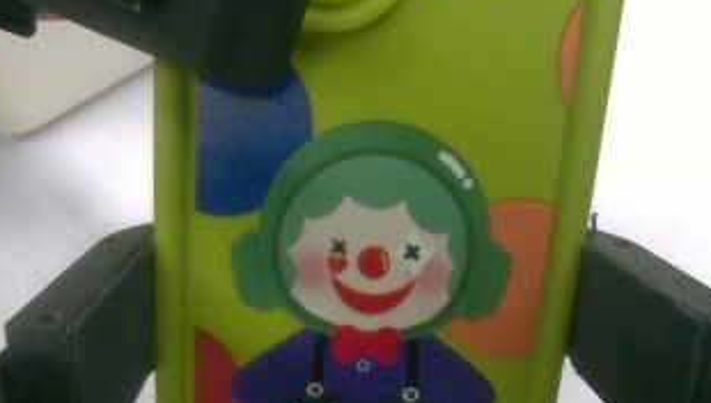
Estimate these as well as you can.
Prompt: What's the distance from my viewpoint to the spot at pixel <592, 92>?
[A] 23 inches
[B] 12 inches
[C] 6 inches
[D] 3 inches
Response: D

Prompt: How far away does the spot at pixel <118, 51> sit from the point where this was shot?
[A] 10 inches
[B] 33 inches
[C] 18 inches
Response: A

Prompt: What distance is there between the spot at pixel <592, 92> and the spot at pixel <113, 324>?
[A] 7 inches
[B] 3 inches
Response: B

Prompt: Is the gap between the camera and the spot at pixel <526, 211> smaller than 5.6 inches?
[A] No
[B] Yes
Response: B

Prompt: So how far is the case seen at <379, 225> from the spot at pixel <118, 51>?
[A] 19 inches
[B] 9 inches
[C] 75 inches
[D] 37 inches
Response: B

